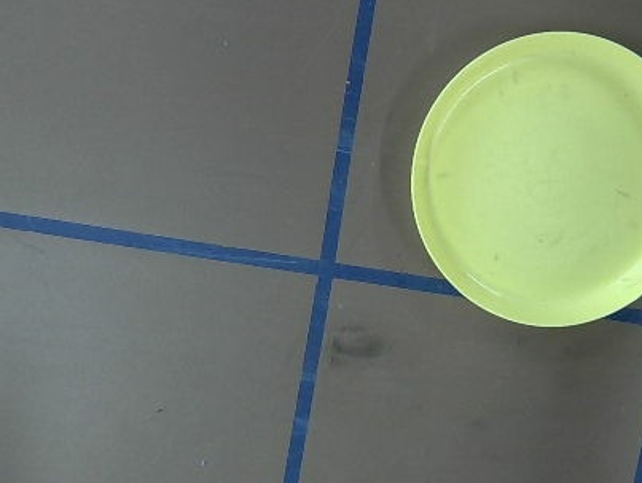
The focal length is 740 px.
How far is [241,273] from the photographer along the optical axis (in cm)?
48.0

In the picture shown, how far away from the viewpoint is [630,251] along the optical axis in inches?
18.46

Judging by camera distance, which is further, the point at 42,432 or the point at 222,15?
the point at 42,432

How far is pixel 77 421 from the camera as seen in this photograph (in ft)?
1.616

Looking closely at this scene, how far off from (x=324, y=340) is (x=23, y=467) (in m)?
0.214

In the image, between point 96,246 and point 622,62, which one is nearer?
point 622,62

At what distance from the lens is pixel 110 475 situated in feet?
1.629

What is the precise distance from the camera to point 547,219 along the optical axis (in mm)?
469

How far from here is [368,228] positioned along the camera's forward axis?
1.559ft

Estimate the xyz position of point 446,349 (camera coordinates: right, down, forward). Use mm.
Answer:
(83, 72, 483)

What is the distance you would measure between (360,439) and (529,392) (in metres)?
0.117

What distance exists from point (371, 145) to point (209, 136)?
0.102 m

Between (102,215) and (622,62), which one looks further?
(102,215)

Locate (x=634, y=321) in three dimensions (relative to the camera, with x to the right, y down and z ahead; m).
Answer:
(0.210, 0.053, 0.479)

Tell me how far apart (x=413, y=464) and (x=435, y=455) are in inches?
0.64

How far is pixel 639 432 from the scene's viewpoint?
1.598ft

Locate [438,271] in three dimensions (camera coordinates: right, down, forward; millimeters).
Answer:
(77, 20, 477)

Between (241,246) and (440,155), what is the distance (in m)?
0.140

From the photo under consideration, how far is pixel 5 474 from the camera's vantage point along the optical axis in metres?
0.497

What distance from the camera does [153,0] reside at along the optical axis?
0.462m

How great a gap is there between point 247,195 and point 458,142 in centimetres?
13.8
